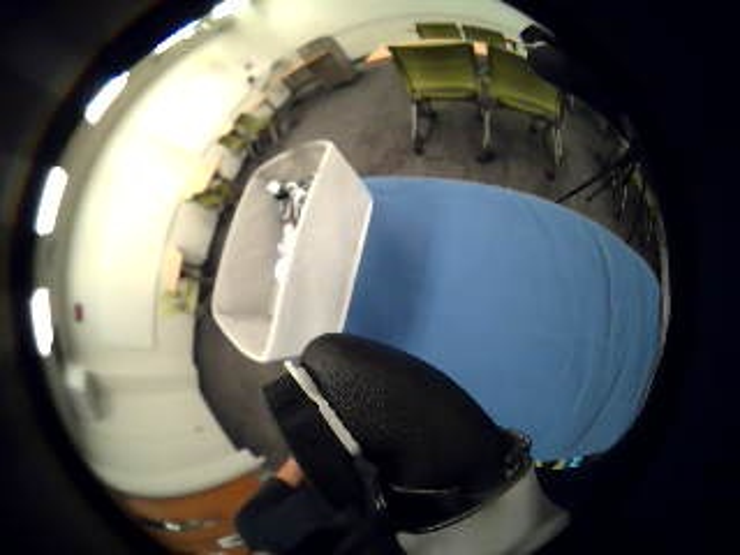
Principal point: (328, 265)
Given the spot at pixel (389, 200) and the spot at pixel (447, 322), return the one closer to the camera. Checking the spot at pixel (389, 200) against the spot at pixel (447, 322), the one with less depth is the spot at pixel (447, 322).
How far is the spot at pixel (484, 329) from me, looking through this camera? Seen from the camera, the spot at pixel (484, 329) lies at a depth of 209 millimeters.
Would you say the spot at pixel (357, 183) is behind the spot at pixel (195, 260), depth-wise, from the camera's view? nope
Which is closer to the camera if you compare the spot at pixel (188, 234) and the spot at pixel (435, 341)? Comparing the spot at pixel (188, 234) and the spot at pixel (435, 341), the smaller distance from the camera belongs to the spot at pixel (435, 341).
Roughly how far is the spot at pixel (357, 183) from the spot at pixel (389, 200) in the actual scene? Measured point to point, the spot at pixel (357, 183) and the spot at pixel (389, 200) are 89 millimeters apart.
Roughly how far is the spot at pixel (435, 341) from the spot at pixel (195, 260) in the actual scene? From the spot at pixel (435, 341) to the spot at pixel (195, 260) it is 2707 millimeters.
